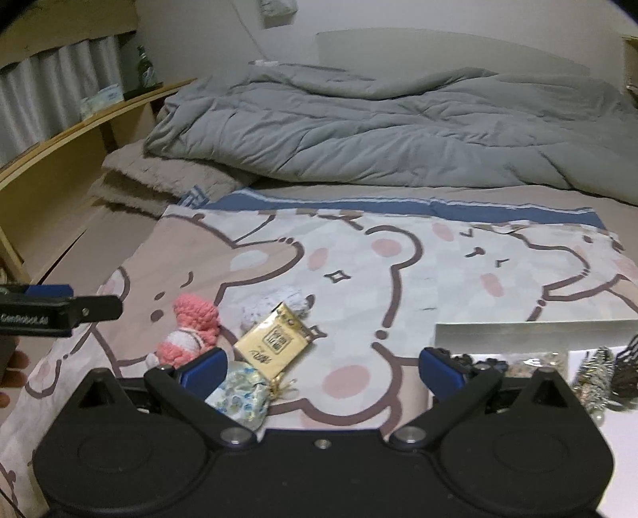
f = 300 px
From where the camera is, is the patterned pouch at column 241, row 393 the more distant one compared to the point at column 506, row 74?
no
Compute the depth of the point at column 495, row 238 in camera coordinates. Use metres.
0.435 metres
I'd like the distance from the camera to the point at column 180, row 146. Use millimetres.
618 millimetres
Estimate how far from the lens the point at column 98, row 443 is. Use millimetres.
41 millimetres
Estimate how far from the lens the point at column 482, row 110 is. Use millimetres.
660 millimetres
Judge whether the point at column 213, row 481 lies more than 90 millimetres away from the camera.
no
